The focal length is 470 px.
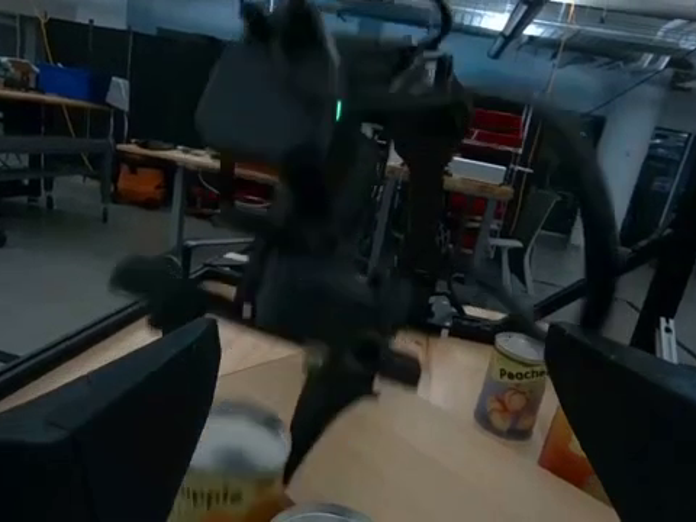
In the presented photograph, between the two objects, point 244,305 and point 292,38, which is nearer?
point 292,38

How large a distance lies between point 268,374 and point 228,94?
0.32 meters

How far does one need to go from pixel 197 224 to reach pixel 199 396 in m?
4.16

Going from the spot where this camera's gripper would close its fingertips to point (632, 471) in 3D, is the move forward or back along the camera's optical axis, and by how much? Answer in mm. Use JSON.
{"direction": "back", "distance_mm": 29}

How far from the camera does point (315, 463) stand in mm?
353

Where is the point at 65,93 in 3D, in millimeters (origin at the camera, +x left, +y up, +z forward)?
(2202, 1308, 3659)

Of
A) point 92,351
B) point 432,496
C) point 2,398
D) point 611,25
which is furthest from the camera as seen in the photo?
point 611,25

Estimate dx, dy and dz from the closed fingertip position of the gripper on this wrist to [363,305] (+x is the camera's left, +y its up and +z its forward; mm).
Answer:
(3, -2, 122)

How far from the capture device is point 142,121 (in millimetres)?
3979

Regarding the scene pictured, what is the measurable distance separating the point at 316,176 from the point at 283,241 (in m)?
0.04

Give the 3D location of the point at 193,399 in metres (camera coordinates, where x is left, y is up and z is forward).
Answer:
(0.030, -0.027, 0.091)

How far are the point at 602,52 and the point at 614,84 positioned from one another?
362 mm

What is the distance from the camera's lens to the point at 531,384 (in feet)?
1.66

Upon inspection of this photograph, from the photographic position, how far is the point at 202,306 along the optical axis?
0.813 ft

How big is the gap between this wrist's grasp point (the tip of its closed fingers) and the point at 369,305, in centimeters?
12.1

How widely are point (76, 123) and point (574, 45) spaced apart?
484.3cm

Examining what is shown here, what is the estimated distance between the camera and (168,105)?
3967mm

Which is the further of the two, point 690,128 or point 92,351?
point 690,128

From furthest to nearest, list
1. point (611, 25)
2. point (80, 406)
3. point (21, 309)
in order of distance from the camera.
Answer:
point (611, 25) → point (21, 309) → point (80, 406)

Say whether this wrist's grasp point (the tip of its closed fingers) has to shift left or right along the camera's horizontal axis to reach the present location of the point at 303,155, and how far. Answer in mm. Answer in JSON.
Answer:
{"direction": "left", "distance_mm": 31}

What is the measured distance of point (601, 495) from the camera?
0.41 metres

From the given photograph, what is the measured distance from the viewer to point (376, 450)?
0.38 metres

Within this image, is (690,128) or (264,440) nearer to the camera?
(264,440)

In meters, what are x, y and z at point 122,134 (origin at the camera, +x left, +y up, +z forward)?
(1.900, 1.069, 3.958)

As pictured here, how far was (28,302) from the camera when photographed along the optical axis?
2.46 m

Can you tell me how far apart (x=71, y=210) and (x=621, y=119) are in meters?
5.61

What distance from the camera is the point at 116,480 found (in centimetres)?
6.6
